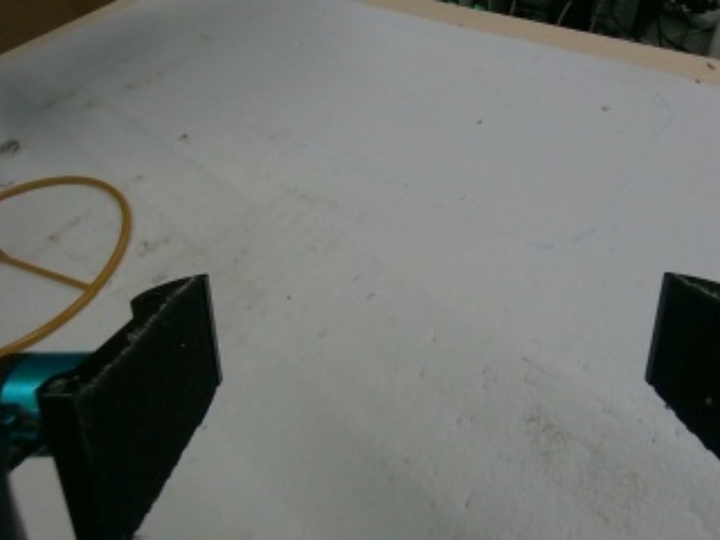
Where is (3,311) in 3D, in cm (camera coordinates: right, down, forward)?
(-20.9, 2.4, 29.4)

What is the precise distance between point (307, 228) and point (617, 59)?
277mm

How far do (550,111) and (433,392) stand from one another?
0.227 metres

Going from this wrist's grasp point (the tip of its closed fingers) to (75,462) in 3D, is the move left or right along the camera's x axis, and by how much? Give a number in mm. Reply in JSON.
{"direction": "left", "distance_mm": 47}

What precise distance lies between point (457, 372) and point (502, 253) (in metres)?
0.076

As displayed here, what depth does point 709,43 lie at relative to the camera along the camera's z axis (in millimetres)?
1426

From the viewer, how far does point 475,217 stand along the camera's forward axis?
0.283 metres

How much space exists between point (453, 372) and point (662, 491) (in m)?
0.091

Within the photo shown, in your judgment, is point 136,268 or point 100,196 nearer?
point 136,268

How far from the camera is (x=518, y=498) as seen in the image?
0.608ft

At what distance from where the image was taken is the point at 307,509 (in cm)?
19.6

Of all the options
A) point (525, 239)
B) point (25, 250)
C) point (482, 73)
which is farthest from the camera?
point (482, 73)

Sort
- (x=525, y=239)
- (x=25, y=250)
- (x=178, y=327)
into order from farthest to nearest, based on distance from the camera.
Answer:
(x=25, y=250) → (x=525, y=239) → (x=178, y=327)

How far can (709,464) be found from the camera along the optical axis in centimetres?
18.1

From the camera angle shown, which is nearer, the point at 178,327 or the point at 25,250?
the point at 178,327

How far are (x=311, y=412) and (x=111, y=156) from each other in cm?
27.9

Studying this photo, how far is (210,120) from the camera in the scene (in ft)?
1.297

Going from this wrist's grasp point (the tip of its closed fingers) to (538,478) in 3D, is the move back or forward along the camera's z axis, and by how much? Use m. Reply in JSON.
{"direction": "forward", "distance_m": 0.077}

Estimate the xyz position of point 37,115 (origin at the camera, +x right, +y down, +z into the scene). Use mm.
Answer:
(-287, -137, 444)

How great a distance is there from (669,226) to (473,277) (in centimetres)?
11.1

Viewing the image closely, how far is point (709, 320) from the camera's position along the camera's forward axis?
0.079 m

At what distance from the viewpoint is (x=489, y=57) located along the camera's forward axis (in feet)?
1.295

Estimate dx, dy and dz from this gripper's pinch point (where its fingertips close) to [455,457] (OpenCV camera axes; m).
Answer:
(0.026, 0.071, 0.087)

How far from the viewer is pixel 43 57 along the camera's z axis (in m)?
0.524

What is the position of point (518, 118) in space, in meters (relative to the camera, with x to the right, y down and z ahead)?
(0.111, -0.106, 0.337)

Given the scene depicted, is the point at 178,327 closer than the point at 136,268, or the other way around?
the point at 178,327

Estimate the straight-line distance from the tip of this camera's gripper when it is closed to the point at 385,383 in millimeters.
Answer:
122
